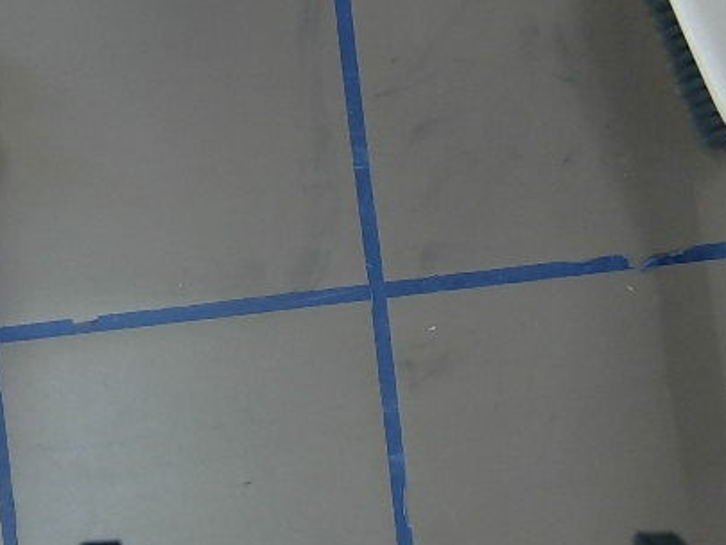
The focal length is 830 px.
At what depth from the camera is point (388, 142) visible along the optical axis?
50.4cm

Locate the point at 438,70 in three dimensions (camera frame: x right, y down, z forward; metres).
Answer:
(0.045, -0.122, 0.504)

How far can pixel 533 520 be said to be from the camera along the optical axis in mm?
515

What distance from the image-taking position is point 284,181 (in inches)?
19.82

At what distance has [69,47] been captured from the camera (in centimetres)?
49.8

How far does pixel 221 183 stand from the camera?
0.503 meters

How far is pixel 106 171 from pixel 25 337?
0.114 meters

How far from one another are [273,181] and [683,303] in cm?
25.8

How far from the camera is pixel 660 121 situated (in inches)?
20.05

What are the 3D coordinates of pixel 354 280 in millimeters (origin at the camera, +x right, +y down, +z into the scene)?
(-6, 5, 507)

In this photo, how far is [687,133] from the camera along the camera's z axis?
20.08 inches

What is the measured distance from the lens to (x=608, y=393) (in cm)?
51.4

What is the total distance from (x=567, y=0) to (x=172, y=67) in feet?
0.791

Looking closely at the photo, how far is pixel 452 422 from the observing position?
512mm

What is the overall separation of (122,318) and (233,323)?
0.225 feet

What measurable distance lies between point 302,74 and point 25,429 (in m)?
0.277

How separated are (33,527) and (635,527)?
1.210 feet

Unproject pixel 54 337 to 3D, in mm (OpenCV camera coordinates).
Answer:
(-190, 40, 503)
